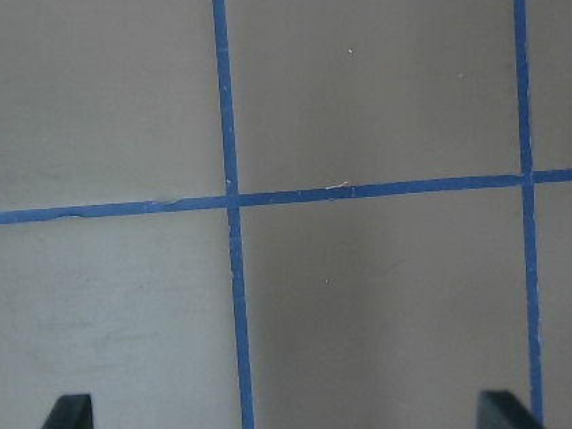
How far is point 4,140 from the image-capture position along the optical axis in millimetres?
484

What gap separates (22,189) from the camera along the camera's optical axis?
489 mm

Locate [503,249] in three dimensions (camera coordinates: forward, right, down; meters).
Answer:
(0.533, 0.177, 0.028)

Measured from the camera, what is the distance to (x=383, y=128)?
0.513 m

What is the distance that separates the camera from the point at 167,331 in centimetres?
51.4

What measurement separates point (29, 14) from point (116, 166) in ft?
0.455

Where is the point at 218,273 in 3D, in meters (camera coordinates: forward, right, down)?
(0.513, -0.056, 0.048)

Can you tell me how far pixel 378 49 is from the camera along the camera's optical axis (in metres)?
0.506

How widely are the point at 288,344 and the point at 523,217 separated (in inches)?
8.59

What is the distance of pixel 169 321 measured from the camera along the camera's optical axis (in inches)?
20.18

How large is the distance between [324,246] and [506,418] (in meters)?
0.382

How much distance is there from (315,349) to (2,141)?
30.5cm

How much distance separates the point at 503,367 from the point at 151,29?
15.72 inches

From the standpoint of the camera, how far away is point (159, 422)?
521mm

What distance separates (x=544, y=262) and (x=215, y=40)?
0.324 m

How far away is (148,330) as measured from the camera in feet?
1.679

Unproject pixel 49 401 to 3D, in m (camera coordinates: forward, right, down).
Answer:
(0.509, -0.193, 0.153)

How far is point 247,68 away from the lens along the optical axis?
1.633 feet
